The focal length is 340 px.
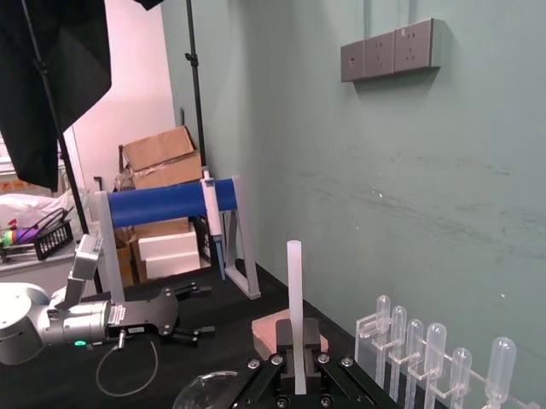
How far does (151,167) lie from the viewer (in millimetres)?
1821

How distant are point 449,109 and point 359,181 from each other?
0.310 m

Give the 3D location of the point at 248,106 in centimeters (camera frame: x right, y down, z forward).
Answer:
(-11.9, -44.8, 144.4)

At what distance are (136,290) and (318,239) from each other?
59.2 centimetres

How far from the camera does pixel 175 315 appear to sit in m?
0.494

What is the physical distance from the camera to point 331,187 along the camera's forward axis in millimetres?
1038

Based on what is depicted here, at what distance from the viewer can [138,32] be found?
2386 millimetres

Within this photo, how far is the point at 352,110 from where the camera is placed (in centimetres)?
90.1

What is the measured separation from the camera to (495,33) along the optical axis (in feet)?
1.884

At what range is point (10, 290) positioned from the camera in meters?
0.462

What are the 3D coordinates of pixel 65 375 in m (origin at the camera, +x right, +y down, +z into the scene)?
(-0.351, 0.276, 0.554)

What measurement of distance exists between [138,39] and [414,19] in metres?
2.273

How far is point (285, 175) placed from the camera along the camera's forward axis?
1268 millimetres

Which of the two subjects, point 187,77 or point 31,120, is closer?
point 31,120

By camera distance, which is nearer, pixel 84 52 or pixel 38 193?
pixel 84 52

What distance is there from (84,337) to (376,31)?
0.852 m
